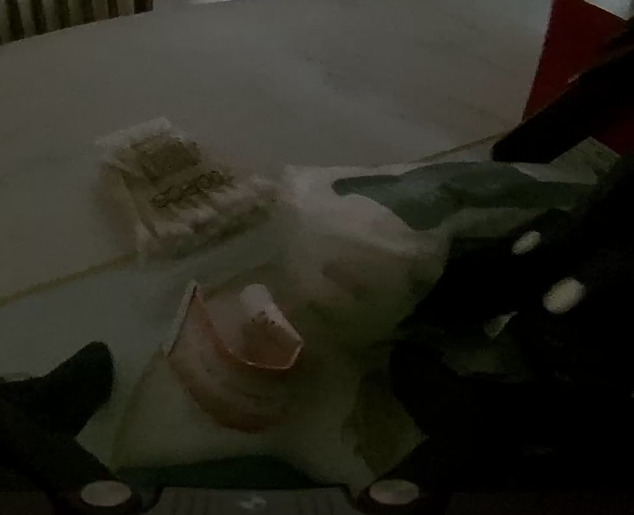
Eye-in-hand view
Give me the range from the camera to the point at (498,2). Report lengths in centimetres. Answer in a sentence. Looking through the camera, the point at (498,2) is about 195.4 centimetres away.
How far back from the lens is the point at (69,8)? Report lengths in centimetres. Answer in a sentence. Measured from the camera, the point at (69,8) is 84.8 centimetres away.
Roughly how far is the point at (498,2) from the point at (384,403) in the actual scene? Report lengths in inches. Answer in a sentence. The direct distance between the point at (498,2) and the point at (384,403) works out to 91.4 inches.
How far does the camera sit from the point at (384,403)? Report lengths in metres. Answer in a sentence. The estimated depth of the point at (384,403) from the camera is 0.157 metres.
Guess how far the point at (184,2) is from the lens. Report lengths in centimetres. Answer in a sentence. The point at (184,2) appears at a camera distance of 102.7 centimetres.
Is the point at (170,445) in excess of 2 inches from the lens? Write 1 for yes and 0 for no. 1
